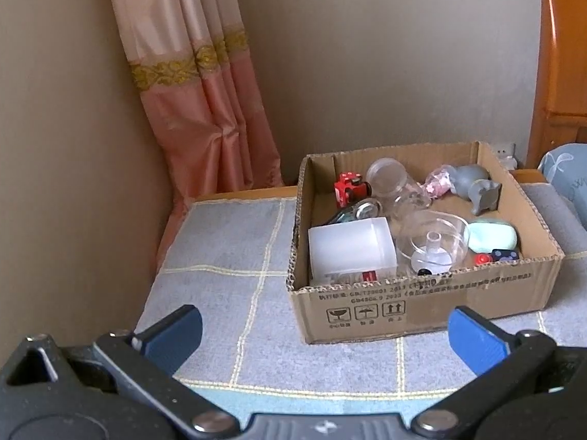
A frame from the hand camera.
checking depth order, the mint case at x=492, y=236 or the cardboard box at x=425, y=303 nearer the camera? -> the cardboard box
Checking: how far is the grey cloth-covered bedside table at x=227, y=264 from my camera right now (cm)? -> 45.4 cm
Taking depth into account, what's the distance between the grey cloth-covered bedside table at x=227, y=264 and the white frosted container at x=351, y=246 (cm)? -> 16.6 cm
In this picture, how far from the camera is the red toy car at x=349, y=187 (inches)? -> 17.9 in
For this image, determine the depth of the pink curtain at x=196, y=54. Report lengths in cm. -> 61.7 cm
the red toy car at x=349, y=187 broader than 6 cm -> no
